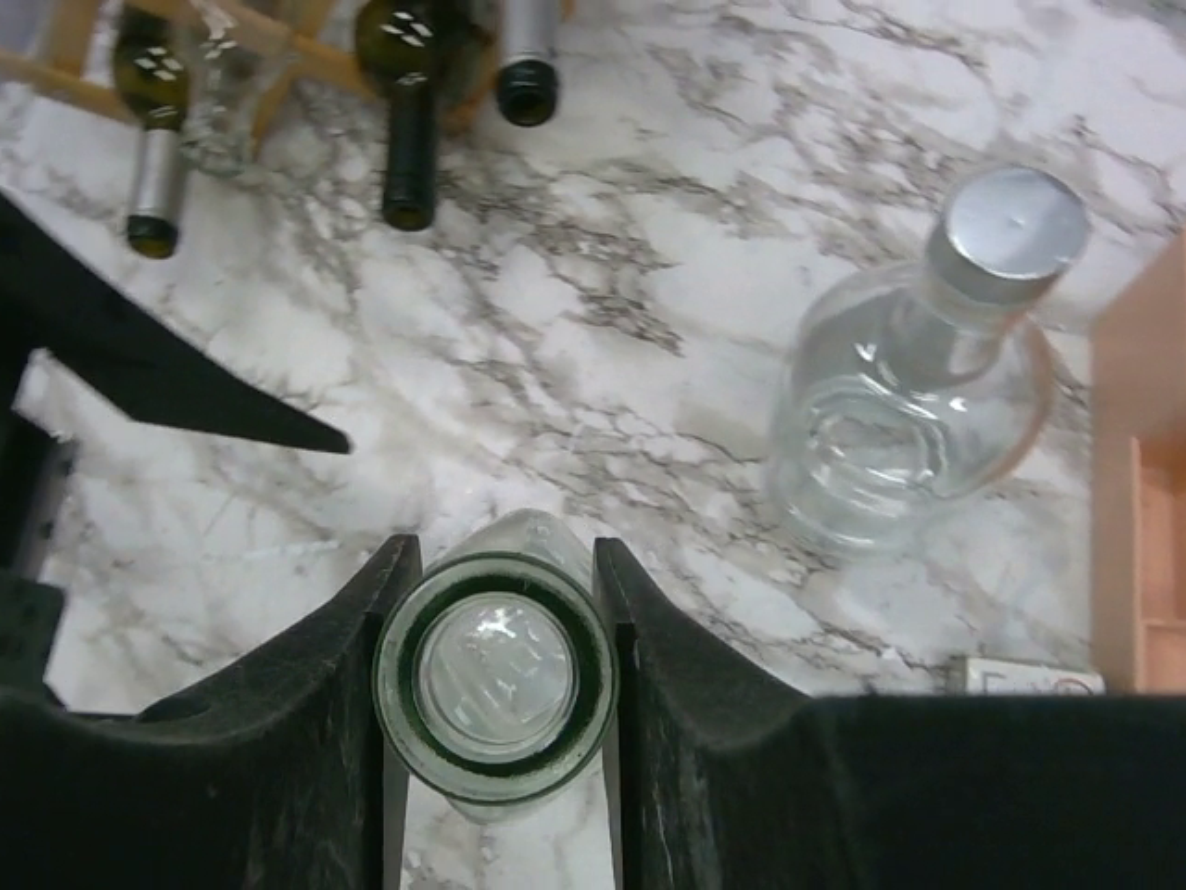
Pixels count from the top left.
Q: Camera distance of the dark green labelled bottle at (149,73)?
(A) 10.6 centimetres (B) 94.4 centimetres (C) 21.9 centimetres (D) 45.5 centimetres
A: D
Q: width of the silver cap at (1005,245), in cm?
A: 3.2 centimetres
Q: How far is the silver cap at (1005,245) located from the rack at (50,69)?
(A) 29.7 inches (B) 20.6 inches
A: B
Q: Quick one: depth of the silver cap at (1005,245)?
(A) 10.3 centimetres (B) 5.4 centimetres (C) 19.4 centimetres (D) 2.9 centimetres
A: C
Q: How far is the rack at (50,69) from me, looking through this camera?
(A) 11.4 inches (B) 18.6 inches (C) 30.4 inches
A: B
